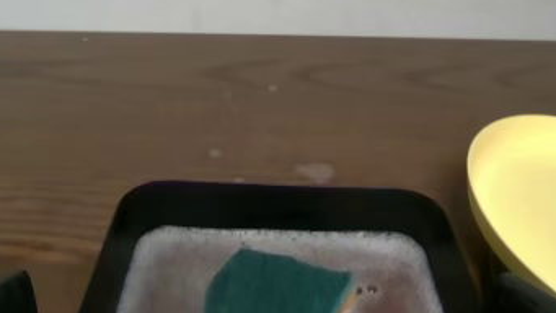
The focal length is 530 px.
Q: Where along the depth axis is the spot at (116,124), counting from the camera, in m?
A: 0.439
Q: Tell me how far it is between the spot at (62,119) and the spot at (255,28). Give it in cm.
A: 24.8
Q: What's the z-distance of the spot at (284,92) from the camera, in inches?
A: 19.6
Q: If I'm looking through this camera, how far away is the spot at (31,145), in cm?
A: 41.0
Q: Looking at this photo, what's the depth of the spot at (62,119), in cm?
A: 44.3
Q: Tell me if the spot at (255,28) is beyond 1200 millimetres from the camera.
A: no
